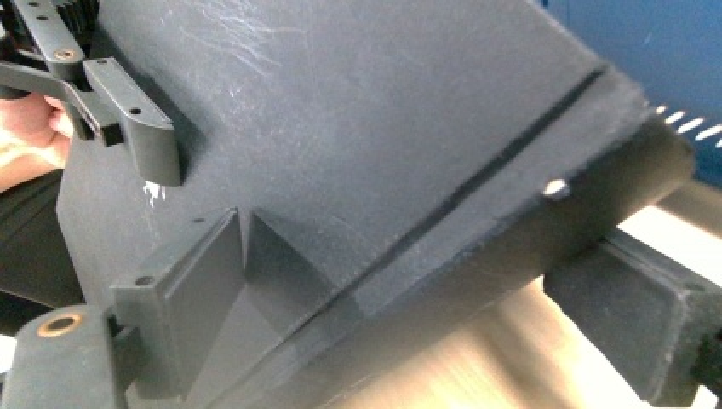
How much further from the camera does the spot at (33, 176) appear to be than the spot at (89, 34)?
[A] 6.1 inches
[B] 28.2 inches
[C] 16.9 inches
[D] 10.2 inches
A
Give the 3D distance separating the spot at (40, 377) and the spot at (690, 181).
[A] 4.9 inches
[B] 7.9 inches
B
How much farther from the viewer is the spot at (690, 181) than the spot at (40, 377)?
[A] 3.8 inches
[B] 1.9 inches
A
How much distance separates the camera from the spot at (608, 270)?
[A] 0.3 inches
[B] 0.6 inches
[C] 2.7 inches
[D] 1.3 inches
C
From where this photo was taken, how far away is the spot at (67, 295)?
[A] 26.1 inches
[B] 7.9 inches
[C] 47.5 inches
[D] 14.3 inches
D
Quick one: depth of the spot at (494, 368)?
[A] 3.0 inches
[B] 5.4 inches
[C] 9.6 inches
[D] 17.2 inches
B
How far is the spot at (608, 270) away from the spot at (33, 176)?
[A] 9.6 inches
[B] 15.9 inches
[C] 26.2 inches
B
